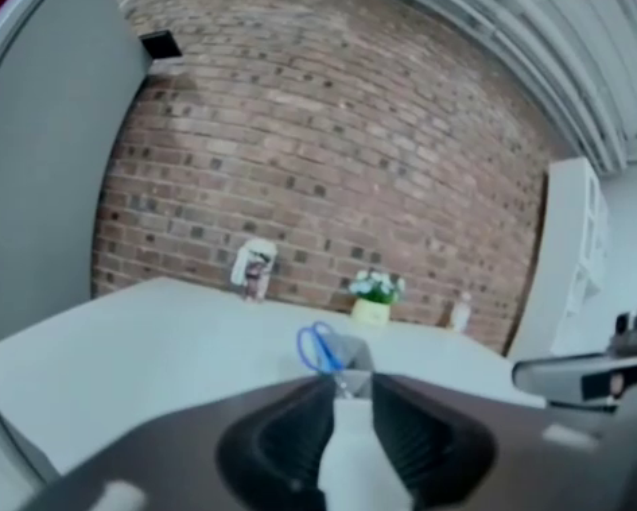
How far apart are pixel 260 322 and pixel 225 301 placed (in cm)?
15.0

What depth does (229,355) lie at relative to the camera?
323 mm

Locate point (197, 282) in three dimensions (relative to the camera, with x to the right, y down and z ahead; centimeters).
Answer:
(-41.1, 8.4, 64.5)

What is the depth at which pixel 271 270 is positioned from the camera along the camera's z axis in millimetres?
672

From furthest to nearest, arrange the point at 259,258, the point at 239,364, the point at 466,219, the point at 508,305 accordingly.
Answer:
the point at 508,305 → the point at 466,219 → the point at 259,258 → the point at 239,364

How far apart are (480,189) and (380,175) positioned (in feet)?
1.716

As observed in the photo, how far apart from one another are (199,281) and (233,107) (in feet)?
1.956

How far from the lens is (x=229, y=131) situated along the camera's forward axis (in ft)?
2.028

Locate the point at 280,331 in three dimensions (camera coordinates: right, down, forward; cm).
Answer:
(-9.3, 17.8, 46.4)

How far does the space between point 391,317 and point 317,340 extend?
584 millimetres

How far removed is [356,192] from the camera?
684 mm

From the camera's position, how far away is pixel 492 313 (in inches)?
32.32

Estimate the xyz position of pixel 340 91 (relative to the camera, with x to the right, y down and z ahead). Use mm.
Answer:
(59, -609, 644)

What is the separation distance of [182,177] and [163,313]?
452 mm

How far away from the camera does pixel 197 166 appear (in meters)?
0.615

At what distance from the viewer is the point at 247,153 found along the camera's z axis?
632 mm

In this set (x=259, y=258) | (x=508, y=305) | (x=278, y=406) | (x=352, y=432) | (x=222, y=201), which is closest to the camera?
(x=278, y=406)

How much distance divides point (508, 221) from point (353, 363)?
1119mm

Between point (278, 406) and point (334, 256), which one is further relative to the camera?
point (334, 256)

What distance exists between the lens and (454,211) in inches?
29.03

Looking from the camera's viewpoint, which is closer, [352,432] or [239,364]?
[352,432]

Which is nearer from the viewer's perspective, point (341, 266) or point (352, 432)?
point (352, 432)

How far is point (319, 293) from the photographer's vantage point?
27.44 inches
